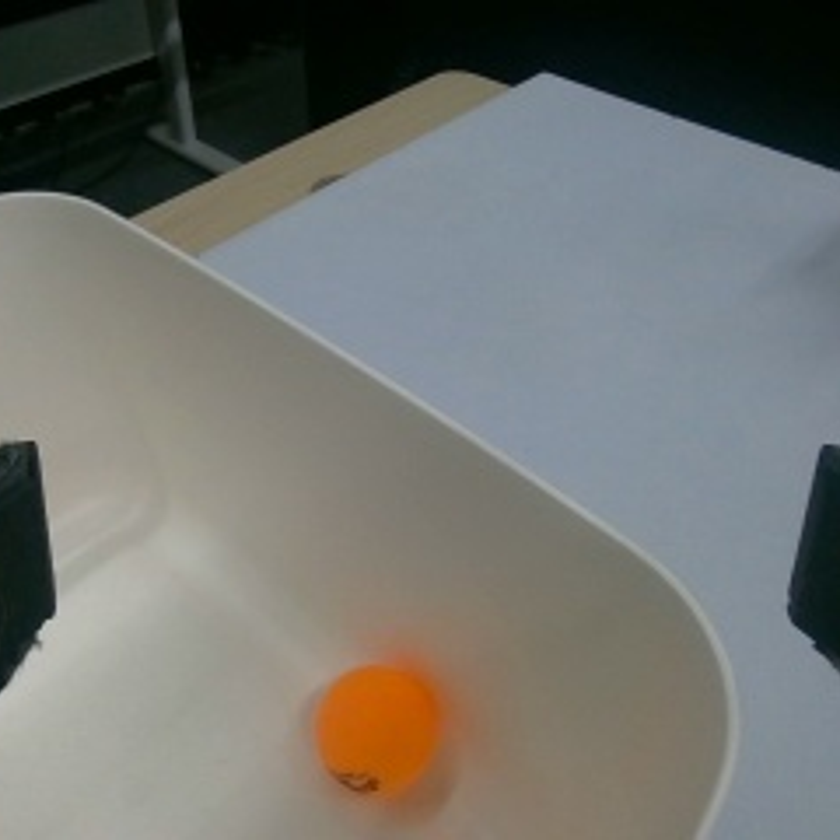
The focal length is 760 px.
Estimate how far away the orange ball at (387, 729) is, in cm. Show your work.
Actual size ~ 4.1 cm
Opposite edges: (316, 729), (442, 729)
Size in pixels = 442 - 316 = 126 px
Distance = focal length * actual size / size in pixels = 760 * 4.1 / 126 = 24.7 cm
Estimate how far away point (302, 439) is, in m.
0.229
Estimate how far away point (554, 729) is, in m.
0.201
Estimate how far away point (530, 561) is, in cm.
17.9
